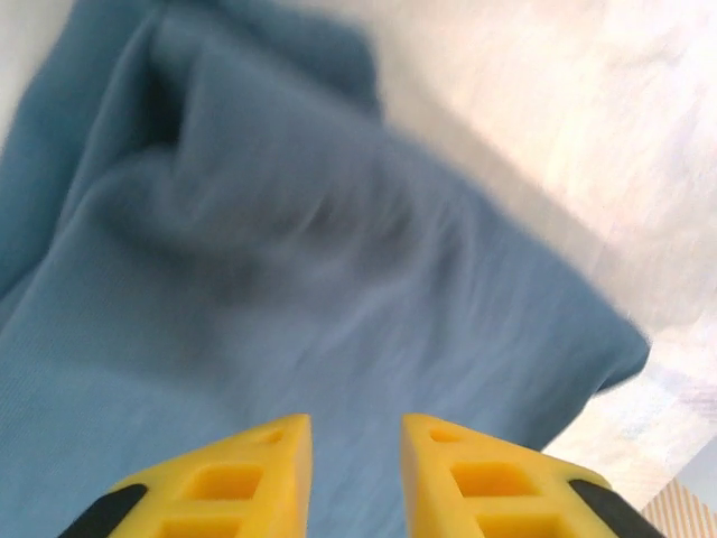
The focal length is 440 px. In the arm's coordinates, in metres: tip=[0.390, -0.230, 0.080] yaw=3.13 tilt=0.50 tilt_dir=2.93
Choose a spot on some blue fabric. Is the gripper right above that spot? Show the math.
Blue fabric: at (232, 257)
Where the gripper would land: (269, 303)
Offset right in the image ≈ -0.008 m
Offset up in the image ≈ 0.017 m
Image right, in the arm's axes = (cos(yaw), sin(yaw)) = (cos(3.13), sin(3.13)) = (-1.000, 0.012)
Image up, in the arm's axes = (-sin(yaw), cos(yaw)) = (-0.012, -1.000)
Move = offset right × image right + offset up × image up = -0.008 × (-1.000, 0.012) + 0.017 × (-0.012, -1.000) = (0.008, -0.017) m
Goal = tip + move = (0.390, -0.230) + (0.008, -0.017) = (0.398, -0.247) m
Distance to move = √(0.008² + (-0.017)²) = 0.019 m
Lined up (within 0.02 m)? 0.019 < 0.02, so yes
